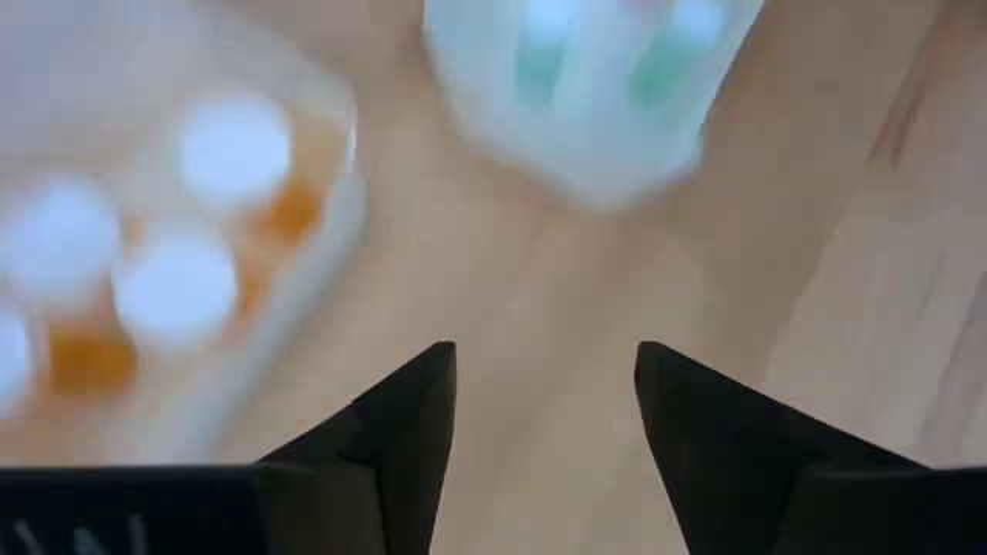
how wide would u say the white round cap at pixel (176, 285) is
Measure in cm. About 5 cm.
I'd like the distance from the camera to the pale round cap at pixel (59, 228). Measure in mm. About 194 mm.
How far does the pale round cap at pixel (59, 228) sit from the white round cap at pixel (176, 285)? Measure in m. About 0.05 m.
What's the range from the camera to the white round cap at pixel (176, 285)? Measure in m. About 0.20 m.
